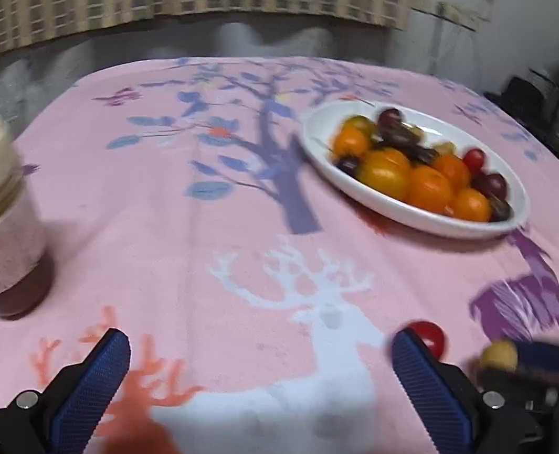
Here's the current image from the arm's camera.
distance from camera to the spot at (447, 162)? 264 millimeters.
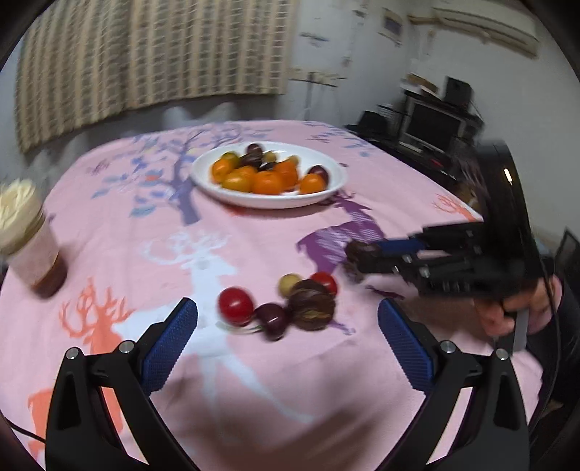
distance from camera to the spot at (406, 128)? 1326 millimeters.
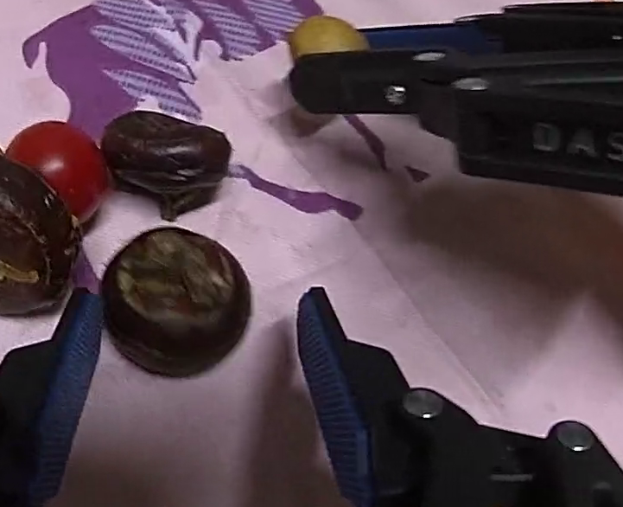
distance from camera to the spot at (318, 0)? 226 millimeters.
